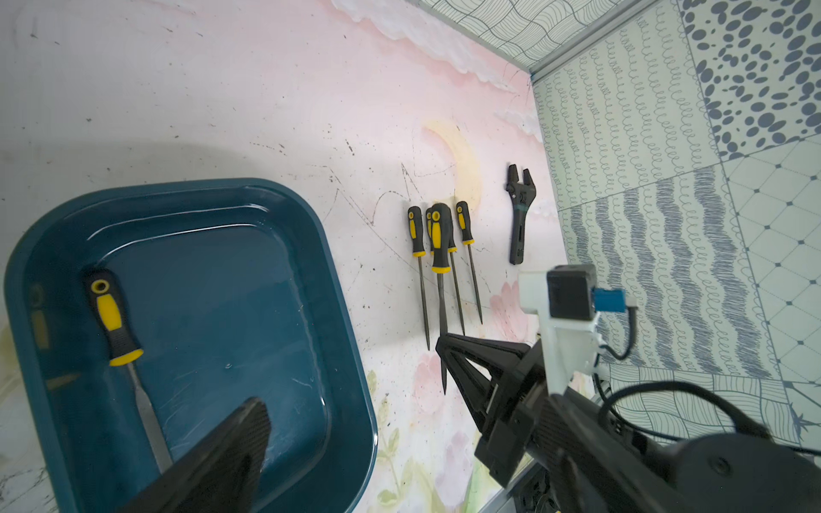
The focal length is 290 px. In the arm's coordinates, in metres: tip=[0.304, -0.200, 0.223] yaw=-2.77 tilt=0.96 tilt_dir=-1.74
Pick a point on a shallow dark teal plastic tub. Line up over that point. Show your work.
Shallow dark teal plastic tub: at (215, 252)
Spot straight below the gripper: (265, 371)
Gap right in the picture ≈ -0.053 m
Gap up in the picture ≈ 0.092 m
Picture right, in the arm's axes = (cos(yaw), sin(yaw)) = (cos(-2.77), sin(-2.77)) = (-0.932, -0.363)
Picture up, in the arm's axes = (-sin(yaw), cos(yaw)) = (0.363, -0.932)
Move = gap right × picture right + gap up × picture up = -0.053 × (-0.932, -0.363) + 0.092 × (0.363, -0.932) = (0.083, -0.067) m
Goal = tip + move = (0.304, -0.200) + (0.083, -0.067) = (0.387, -0.267) m
Length of the move = √(0.083² + (-0.067)²) = 0.107 m
Lined up before the move (within 0.02 m)? 0.107 ≥ 0.02, so no
